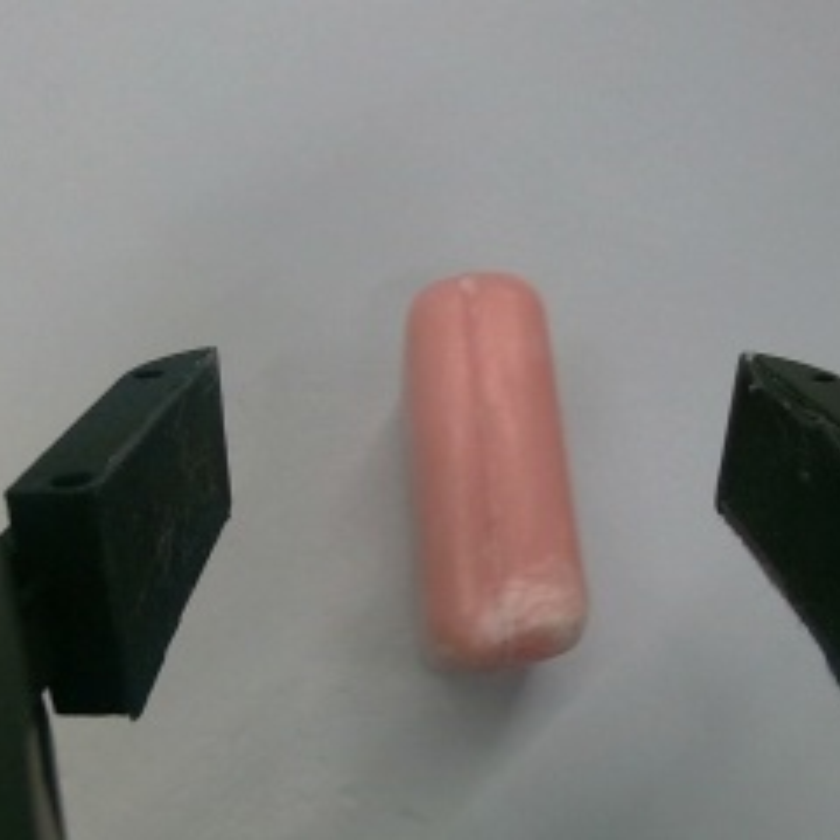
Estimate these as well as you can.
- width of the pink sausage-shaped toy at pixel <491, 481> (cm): 3
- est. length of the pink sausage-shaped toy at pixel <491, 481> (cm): 8
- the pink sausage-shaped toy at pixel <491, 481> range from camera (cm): 14
